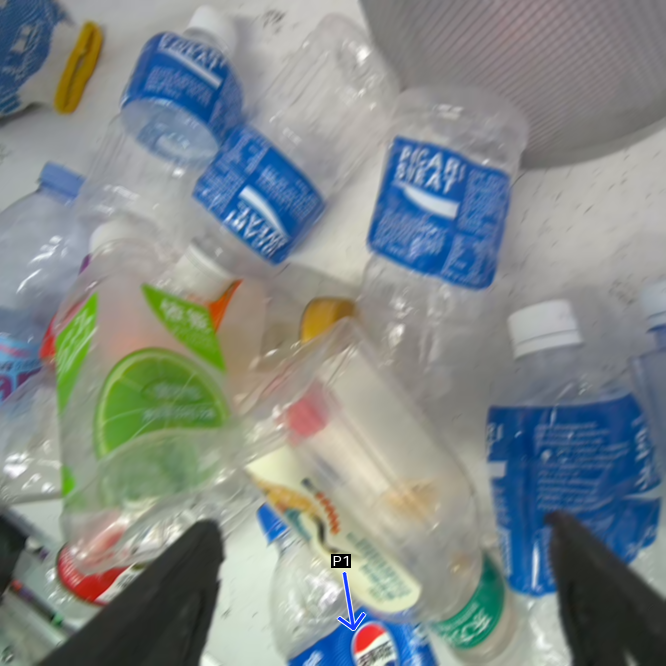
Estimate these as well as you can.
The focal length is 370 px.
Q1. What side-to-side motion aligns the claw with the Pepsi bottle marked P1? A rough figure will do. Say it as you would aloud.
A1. one centimetre left

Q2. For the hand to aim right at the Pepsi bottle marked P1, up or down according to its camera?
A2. down

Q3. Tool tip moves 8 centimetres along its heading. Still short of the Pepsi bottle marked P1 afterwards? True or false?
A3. false

